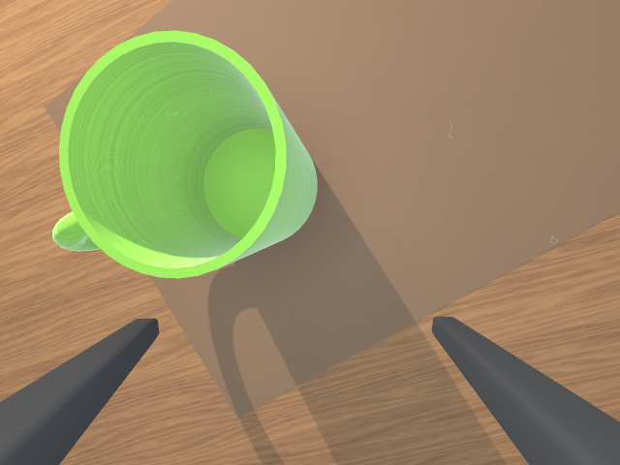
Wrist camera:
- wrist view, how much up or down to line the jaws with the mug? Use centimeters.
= 5.8 up
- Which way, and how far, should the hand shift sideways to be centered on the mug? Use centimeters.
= 5.7 to the left
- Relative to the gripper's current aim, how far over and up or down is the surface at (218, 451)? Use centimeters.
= 5.2 to the left; 12.2 down
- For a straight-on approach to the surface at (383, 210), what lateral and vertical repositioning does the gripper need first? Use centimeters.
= 4.7 to the right; 3.1 up
